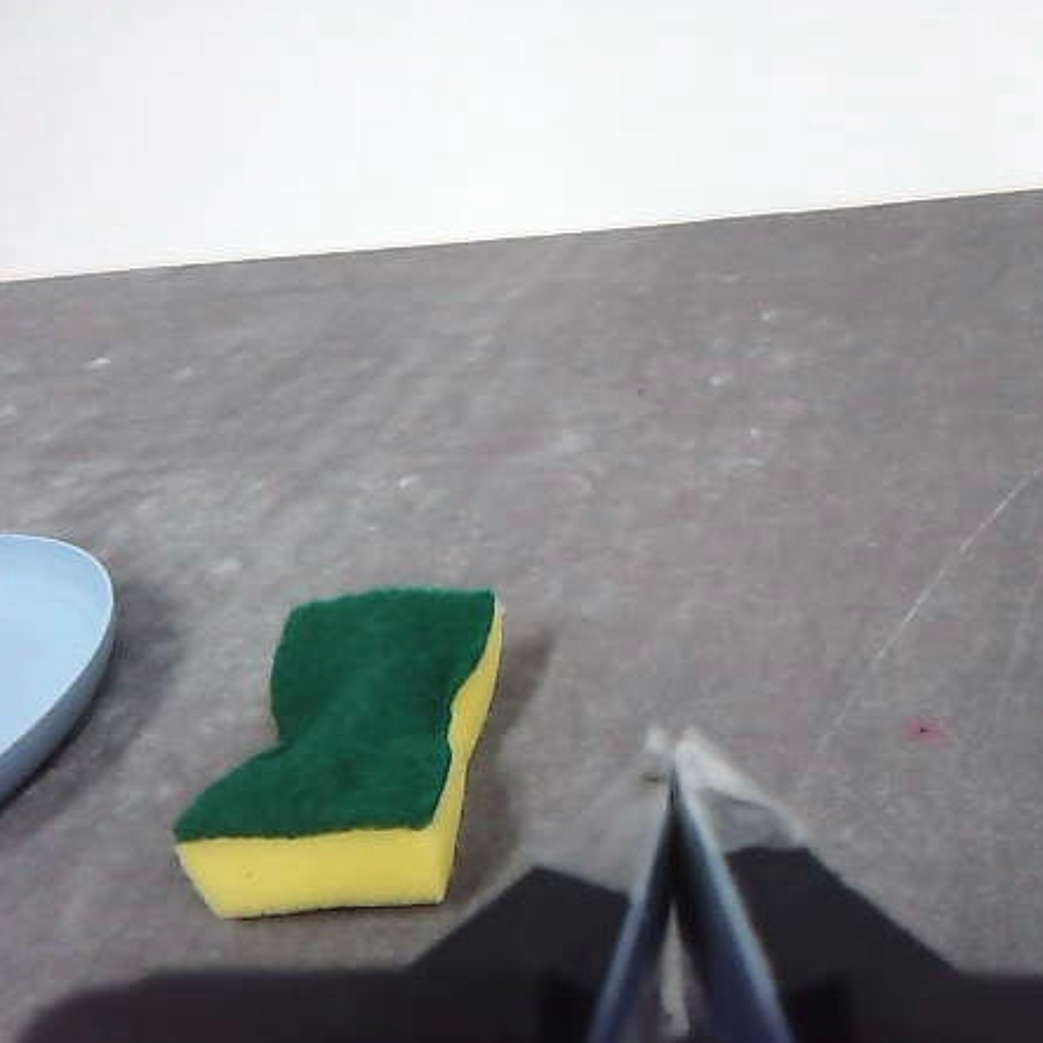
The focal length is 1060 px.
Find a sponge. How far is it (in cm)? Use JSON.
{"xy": [340, 818], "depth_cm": 26.1}
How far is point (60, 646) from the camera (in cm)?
39.0
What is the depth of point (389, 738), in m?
0.28
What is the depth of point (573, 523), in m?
0.43
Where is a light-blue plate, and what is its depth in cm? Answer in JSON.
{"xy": [10, 610], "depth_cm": 41.4}
